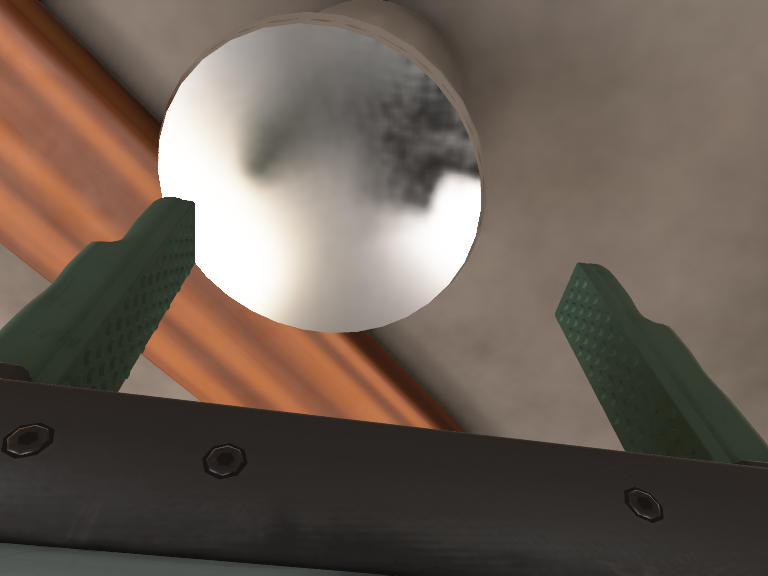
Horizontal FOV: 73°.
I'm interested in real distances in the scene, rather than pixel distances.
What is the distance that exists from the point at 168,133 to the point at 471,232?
0.325 ft

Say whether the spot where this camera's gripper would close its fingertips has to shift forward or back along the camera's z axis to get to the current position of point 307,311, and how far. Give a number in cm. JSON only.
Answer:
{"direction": "forward", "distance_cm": 3.7}

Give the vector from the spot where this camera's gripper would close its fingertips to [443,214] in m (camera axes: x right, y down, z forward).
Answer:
(0.018, -0.016, 0.011)

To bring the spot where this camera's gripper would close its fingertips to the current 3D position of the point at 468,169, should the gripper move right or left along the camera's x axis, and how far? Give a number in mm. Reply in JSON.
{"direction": "right", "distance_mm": 24}

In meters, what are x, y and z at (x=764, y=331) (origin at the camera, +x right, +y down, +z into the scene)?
(0.244, 0.028, 0.330)

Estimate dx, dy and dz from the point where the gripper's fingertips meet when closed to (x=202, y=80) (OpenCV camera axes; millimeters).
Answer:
(-53, -52, -4)

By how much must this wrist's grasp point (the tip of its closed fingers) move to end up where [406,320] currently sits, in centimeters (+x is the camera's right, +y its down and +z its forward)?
(1.4, 3.0, 20.2)

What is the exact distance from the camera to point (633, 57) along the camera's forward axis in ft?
0.834

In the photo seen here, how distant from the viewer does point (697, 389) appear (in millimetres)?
107

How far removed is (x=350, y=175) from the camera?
0.160 m

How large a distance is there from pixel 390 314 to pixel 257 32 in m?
0.099

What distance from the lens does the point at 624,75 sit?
0.850ft

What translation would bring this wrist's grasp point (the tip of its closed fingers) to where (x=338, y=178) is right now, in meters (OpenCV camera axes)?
(-0.015, -0.026, 0.008)

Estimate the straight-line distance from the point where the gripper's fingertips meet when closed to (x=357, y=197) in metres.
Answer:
0.025

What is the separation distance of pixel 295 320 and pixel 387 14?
0.419 ft

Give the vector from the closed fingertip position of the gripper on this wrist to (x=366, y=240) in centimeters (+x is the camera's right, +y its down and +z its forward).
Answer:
(-0.7, -0.8, 1.9)

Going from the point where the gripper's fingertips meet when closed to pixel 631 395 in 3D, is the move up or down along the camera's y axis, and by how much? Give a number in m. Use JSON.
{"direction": "down", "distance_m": 0.032}

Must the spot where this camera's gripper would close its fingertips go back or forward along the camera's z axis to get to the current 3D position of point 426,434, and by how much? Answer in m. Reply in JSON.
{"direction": "back", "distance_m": 0.086}

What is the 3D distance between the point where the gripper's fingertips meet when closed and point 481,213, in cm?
3.6

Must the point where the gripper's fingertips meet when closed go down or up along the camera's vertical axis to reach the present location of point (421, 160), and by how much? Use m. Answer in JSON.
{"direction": "up", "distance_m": 0.030}
